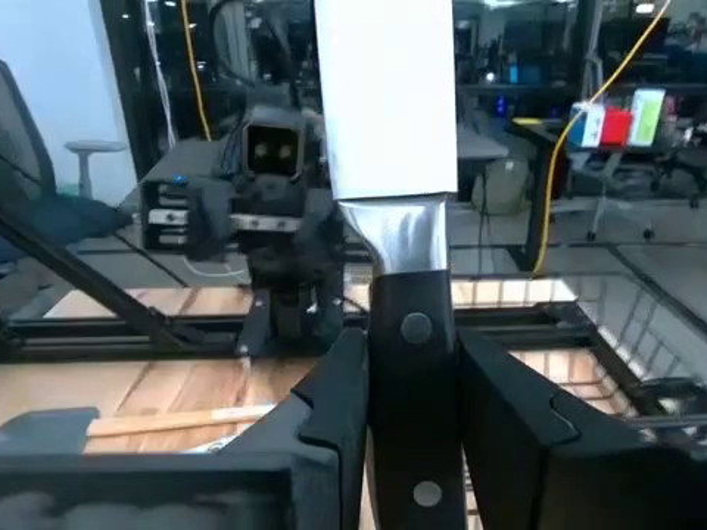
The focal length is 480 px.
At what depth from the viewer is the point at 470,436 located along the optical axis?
8.7 centimetres

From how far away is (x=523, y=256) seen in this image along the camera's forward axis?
273.6 cm

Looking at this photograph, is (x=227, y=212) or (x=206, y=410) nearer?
(x=227, y=212)

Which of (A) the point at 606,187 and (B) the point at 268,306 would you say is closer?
(B) the point at 268,306

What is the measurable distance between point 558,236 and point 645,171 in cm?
110.3

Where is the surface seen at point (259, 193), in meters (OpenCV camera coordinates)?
(-0.072, -0.055, 0.371)

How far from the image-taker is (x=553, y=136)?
2.18 metres

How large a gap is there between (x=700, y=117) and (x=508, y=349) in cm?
235.5

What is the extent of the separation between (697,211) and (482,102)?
1856 millimetres

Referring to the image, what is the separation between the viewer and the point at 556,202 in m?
3.35

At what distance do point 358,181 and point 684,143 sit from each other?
246.2 centimetres

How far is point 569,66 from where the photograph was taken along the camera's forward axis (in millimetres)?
3386

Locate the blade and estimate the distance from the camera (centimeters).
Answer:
[383,102], 8.9 centimeters

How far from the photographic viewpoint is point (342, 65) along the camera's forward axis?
0.09 metres

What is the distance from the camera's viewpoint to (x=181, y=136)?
341.2 cm

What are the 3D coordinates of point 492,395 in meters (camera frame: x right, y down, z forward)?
(0.022, 0.021, 0.075)

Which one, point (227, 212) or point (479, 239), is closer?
point (227, 212)

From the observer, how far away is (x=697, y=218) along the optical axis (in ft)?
11.04
